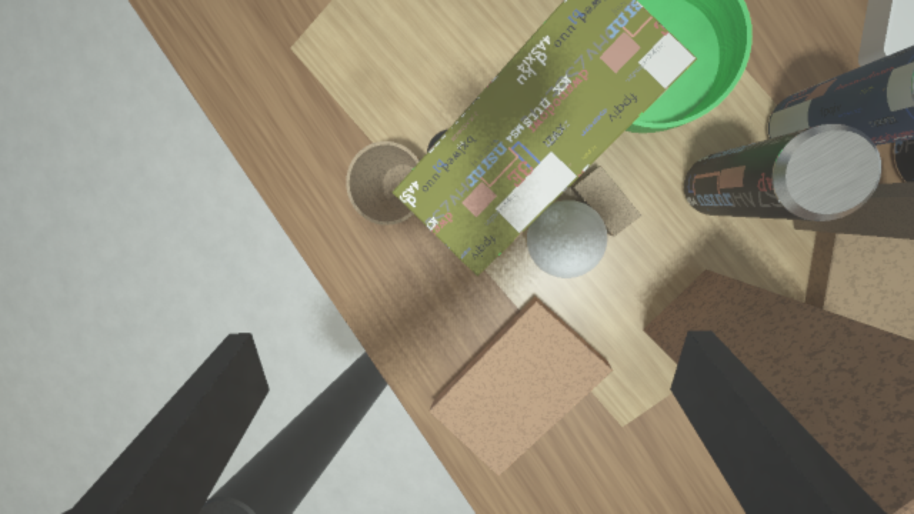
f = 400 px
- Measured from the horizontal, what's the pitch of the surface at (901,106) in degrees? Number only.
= 90
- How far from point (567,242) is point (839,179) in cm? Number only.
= 16
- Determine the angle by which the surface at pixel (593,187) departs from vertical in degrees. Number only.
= 90
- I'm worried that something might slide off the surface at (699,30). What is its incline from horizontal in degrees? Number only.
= 0
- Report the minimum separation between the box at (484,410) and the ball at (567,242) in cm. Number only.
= 3
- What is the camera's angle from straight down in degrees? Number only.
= 12
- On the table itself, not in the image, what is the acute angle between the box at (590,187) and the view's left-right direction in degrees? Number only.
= 50
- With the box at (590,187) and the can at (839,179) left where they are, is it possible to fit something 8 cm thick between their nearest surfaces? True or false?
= false
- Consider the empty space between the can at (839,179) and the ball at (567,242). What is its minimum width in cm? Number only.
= 8
